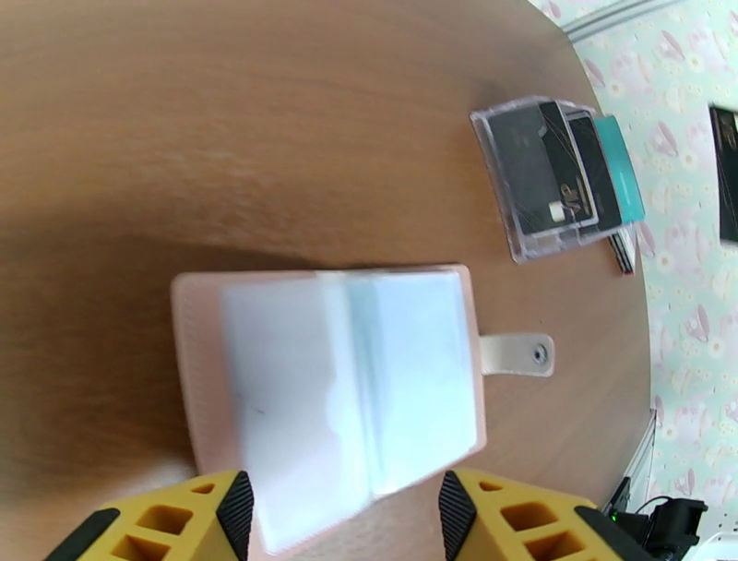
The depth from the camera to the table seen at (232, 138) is 14 cm.
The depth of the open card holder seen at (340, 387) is 15 cm.
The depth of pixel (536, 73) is 32 cm.
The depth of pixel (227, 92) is 14 cm.
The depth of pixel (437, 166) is 20 cm.
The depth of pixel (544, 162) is 22 cm.
